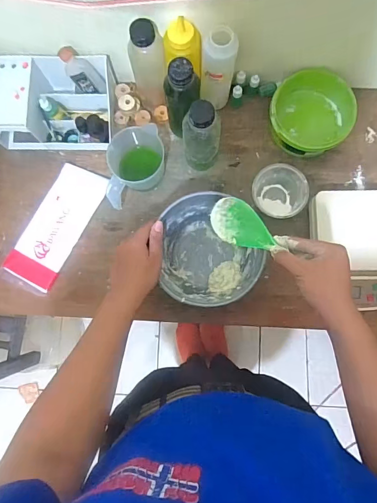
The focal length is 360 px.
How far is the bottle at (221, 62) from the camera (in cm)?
64.8
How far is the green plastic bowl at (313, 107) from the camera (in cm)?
70.2
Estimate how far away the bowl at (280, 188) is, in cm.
69.0
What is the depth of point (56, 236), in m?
0.706
